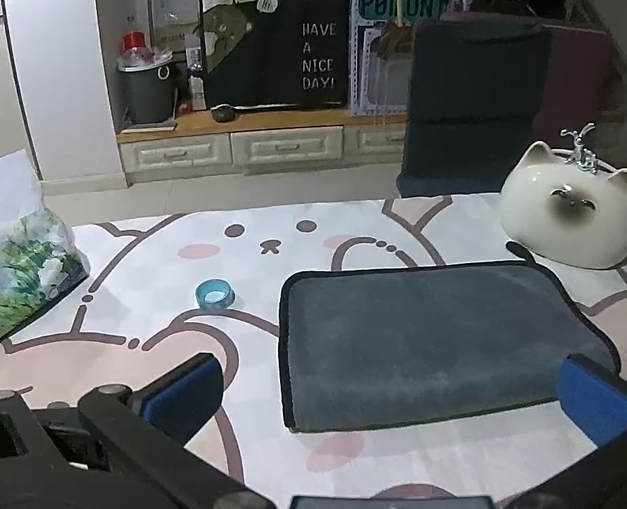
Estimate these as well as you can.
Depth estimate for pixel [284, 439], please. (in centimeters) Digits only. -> 39.5
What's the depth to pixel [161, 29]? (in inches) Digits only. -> 87.7
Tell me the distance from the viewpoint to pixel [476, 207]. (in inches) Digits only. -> 25.5
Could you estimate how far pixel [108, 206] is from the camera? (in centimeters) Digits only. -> 210.5
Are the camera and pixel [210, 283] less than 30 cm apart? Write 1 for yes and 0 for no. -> 0
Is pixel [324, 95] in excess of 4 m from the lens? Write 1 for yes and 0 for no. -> 0
